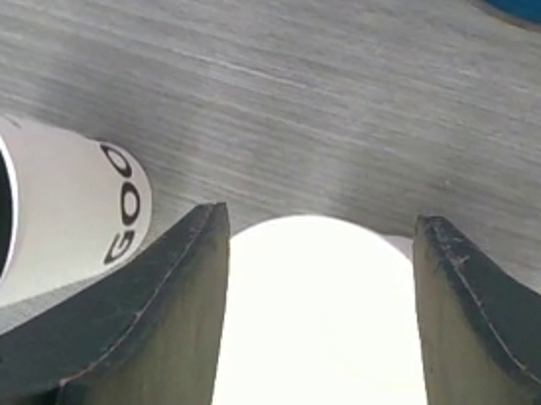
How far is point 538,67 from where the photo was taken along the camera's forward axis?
0.300 meters

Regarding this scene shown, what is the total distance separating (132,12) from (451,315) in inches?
11.96

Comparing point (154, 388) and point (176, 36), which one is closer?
point (154, 388)

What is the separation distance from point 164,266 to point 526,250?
0.225m

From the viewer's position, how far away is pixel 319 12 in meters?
0.336

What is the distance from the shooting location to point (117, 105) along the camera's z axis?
37.6 cm

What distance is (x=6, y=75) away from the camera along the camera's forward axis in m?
0.401

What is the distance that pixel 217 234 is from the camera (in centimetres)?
13.8

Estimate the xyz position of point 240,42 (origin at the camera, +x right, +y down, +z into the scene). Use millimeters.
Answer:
(-13, -73, 350)

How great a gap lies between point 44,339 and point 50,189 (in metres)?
0.205

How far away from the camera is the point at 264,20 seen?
34.6 cm

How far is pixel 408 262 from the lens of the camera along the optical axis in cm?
21.2

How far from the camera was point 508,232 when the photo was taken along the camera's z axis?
0.307 m

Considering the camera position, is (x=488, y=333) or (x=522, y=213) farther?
(x=522, y=213)

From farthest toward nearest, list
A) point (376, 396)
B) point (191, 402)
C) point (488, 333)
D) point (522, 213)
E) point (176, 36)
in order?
point (176, 36)
point (522, 213)
point (376, 396)
point (191, 402)
point (488, 333)

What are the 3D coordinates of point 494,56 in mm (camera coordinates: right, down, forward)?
(92, -60, 307)

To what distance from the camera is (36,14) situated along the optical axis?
39.4 centimetres

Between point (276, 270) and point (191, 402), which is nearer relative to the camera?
point (191, 402)

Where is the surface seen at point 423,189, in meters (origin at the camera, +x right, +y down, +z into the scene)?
(0.064, -0.005, 0.320)

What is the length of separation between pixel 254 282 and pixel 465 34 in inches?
5.95

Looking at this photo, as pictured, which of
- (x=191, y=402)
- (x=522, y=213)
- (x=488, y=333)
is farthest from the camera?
(x=522, y=213)

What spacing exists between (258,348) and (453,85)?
0.486 ft

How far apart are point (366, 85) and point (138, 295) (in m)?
0.242
